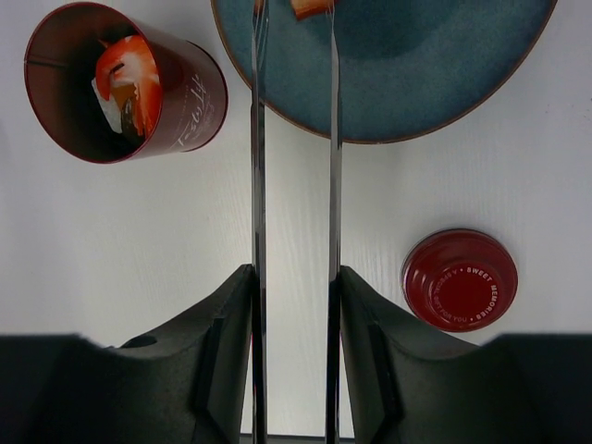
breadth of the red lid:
8.4 centimetres
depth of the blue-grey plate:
24.2 centimetres
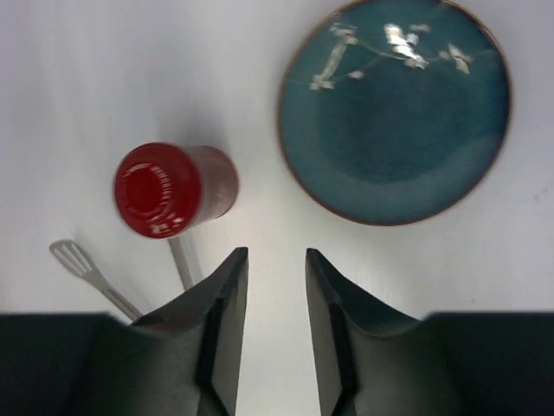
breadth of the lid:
7.2 centimetres
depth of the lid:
27.5 centimetres
